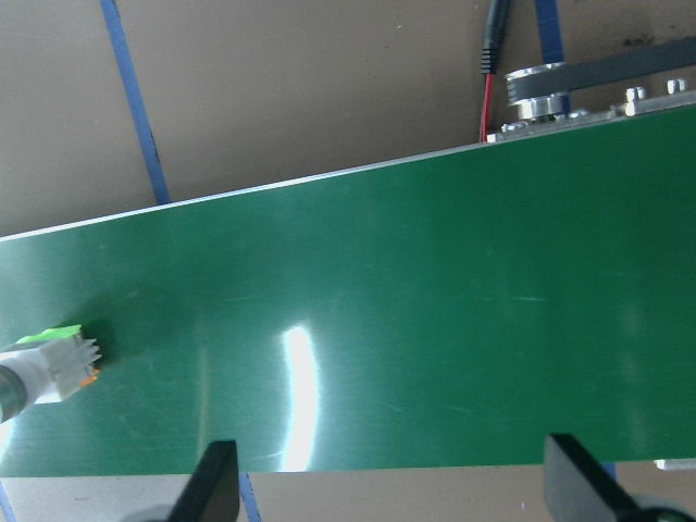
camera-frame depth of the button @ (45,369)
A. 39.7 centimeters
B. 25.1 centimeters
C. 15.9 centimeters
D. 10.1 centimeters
B
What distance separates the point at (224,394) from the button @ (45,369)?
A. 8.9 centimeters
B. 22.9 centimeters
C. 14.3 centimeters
A
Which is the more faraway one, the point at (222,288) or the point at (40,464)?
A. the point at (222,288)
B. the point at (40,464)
B
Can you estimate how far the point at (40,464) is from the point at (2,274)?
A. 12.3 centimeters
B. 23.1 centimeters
A
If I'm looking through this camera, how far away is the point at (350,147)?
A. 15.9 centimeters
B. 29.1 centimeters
B
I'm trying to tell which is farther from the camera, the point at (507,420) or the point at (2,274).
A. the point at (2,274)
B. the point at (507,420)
A
